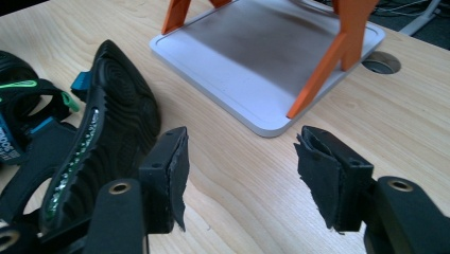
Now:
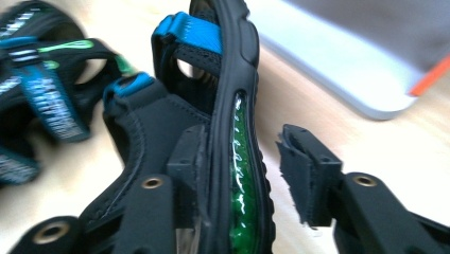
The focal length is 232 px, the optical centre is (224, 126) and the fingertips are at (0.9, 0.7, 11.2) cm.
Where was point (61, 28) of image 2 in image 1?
[11, 70]
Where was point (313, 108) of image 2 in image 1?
[221, 129]
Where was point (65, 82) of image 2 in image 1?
[6, 113]
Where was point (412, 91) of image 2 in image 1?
[287, 114]
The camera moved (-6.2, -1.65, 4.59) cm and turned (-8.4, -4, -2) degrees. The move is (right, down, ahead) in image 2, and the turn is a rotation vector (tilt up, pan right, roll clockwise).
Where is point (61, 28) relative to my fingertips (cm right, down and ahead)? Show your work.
Match in image 1: (11, 70)
Lens distortion: small
Corrected for the turn = (11, 70) rotated by (8.4, 4, 2) degrees = (32, 30)
Disparity in x = 32 - 61 = -29 px
Pixels from centre = 32 - 224 = -192 px
Depth = (focal length · move right - pixels from centre · move ahead) / disparity = (232 · (-6.2) - (-192) · 4.59) / (-29) = (-1438.4 - (-881.28)) / (-29) = -557.12 / (-29) = 19.2 cm
Right of the camera ≈ -13.7 cm
Down from the camera ≈ -8.4 cm
Offset = (right, down, depth) - fingertips = (-13.7, -8.4, 19.2) - (0.9, 0.7, 11.2) = (-14.6, -9.1, 8.0) cm
Between the fingers? no
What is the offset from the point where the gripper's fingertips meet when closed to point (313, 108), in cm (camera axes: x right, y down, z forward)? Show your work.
Match in image 1: (221, 129)
Lens distortion: small
Corrected for the turn = (221, 129) rotated by (8.4, 4, 2) degrees = (238, 95)
Disparity in x = 238 - 313 = -75 px
Pixels from centre = 238 - 224 = 14 px
Depth = (focal length · move right - pixels from centre · move ahead) / disparity = (232 · (-6.2) - 14 · 4.59) / (-75) = (-1438.4 - 64.26) / (-75) = -1502.66 / (-75) = 20.0 cm
Right of the camera = (x - centre x) · depth / focal length = (313 - 224) · 20.0 / 232 = 7.7 cm
Down from the camera = (y - centre y) · depth / focal length = (108 - 126) · 20.0 / 232 = -1.6 cm
Offset = (right, down, depth) - fingertips = (7.7, -1.6, 20.0) - (0.9, 0.7, 11.2) = (6.8, -2.3, 8.8) cm
Between the fingers? no
